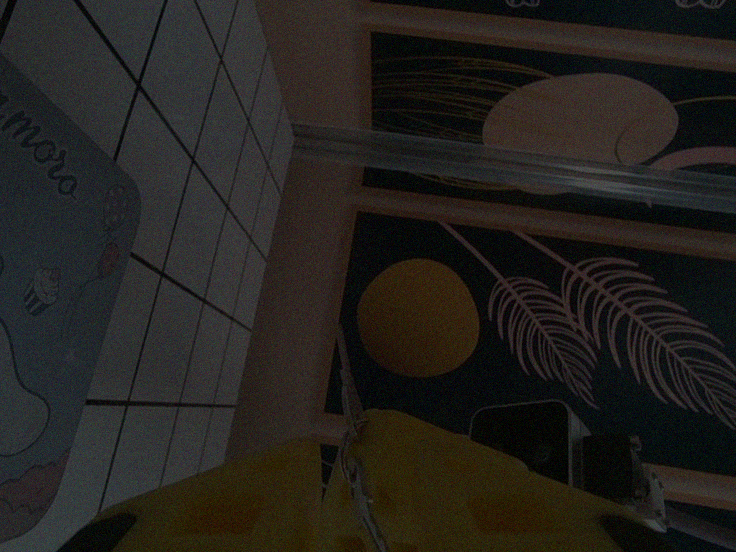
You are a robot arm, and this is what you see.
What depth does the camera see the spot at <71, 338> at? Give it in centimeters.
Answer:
16.8
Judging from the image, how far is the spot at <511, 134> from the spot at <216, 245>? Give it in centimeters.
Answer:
46.1
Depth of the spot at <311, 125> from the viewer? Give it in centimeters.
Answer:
78.1
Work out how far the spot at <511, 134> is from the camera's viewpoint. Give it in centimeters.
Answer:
72.6
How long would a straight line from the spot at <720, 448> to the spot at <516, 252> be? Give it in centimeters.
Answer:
37.8
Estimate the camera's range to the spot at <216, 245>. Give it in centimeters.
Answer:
49.6
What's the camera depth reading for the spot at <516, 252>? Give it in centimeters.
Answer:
75.8
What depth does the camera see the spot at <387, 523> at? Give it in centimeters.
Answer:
10.3
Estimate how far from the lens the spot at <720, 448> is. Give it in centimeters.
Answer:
67.5
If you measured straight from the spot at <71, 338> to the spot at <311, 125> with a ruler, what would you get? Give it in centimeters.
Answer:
66.5
